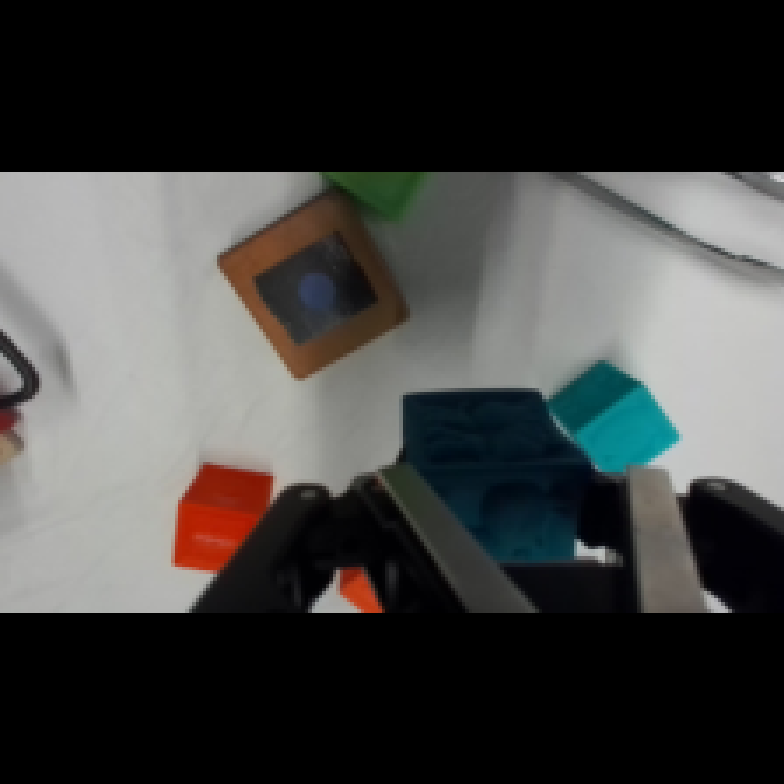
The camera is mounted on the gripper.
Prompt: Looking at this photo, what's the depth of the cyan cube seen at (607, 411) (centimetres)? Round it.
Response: 28 centimetres

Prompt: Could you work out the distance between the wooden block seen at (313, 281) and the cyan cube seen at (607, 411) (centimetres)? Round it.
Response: 21 centimetres

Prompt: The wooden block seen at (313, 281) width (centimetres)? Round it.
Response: 9 centimetres

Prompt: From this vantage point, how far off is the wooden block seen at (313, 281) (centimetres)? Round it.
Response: 26 centimetres

